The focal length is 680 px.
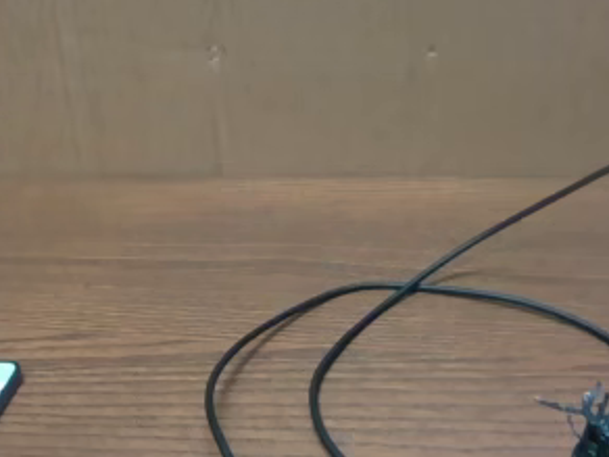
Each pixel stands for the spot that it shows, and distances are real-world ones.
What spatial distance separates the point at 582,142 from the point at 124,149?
16.65 inches

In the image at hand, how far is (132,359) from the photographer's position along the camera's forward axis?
41.2 centimetres

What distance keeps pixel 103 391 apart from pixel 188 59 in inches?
13.22

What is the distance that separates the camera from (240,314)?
0.451 meters

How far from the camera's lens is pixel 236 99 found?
0.623 meters

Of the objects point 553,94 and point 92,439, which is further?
point 553,94

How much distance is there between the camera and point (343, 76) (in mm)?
601

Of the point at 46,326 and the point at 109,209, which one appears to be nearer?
the point at 46,326

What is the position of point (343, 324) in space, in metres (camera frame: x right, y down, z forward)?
(0.023, 0.061, 0.437)

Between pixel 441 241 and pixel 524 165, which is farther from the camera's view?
pixel 524 165

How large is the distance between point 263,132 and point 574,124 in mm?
271

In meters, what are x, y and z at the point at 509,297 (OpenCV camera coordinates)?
(0.131, 0.044, 0.451)

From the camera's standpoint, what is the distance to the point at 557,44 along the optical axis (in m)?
0.566

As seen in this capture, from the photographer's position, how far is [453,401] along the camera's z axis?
1.225ft

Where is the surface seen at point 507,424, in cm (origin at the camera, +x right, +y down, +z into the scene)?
(10.2, 9.9, 35.7)

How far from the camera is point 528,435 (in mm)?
351

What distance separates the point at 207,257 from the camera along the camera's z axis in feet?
1.708

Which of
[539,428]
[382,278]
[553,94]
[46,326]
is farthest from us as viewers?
[553,94]

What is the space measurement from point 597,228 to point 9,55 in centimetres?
54.5

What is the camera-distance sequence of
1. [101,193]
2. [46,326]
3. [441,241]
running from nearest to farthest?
[46,326] → [441,241] → [101,193]

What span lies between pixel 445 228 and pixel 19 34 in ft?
1.417

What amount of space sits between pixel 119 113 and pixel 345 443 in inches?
16.47

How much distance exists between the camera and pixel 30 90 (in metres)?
0.646
